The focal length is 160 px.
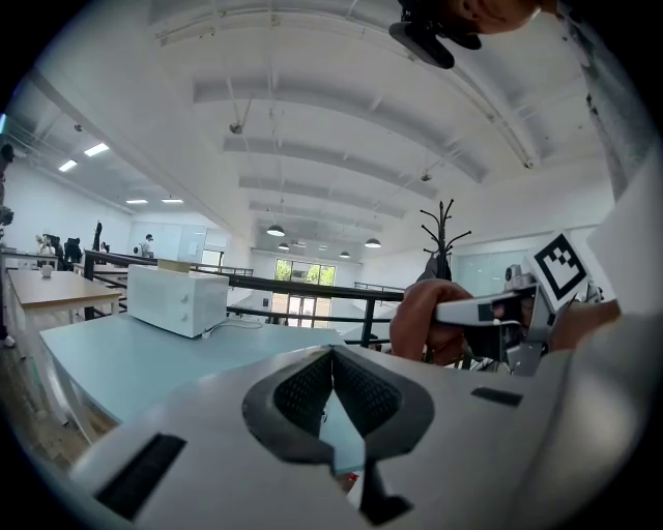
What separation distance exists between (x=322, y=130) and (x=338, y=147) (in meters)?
0.544

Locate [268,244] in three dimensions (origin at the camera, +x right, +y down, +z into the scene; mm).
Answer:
(-2706, -993, 6485)

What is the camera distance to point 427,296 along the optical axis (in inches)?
7.61

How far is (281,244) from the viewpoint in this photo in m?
6.378

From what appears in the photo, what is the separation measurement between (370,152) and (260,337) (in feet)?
12.774

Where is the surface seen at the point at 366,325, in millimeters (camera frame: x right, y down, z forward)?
(277, 461, 1186)

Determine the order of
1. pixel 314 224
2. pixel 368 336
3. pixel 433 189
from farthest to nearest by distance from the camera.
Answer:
pixel 314 224 → pixel 433 189 → pixel 368 336

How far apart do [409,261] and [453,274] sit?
1.694 m

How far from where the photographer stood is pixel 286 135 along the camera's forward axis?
2668 mm

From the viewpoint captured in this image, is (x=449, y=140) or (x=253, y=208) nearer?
(x=449, y=140)

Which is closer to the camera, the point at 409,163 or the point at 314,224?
the point at 409,163

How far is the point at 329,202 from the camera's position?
195.84 inches

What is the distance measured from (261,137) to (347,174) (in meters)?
2.257

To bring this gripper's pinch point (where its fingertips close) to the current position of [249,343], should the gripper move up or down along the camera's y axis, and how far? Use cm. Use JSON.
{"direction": "down", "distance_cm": 28.1}

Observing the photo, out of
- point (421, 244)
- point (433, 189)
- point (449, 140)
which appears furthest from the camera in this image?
point (421, 244)

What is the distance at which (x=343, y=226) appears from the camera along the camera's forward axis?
647.0 centimetres

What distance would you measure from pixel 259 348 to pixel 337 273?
6.018 m

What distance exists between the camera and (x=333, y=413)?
299 millimetres

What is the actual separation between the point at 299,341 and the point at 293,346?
2.84 inches

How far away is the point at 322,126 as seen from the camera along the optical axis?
2.430 m

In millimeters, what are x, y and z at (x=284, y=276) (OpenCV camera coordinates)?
(-1943, 384, 6325)

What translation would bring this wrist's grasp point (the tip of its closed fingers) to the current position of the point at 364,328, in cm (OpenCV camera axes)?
(25.4, 43.6, 108.3)

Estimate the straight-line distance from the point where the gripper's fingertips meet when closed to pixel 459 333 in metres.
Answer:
0.177

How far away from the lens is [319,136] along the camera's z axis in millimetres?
2684

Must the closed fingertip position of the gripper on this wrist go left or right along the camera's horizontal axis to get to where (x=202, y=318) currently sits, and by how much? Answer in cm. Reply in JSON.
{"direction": "left", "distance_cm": 55.7}

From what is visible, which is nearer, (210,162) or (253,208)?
(210,162)

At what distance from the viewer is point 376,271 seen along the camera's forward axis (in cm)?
640.4
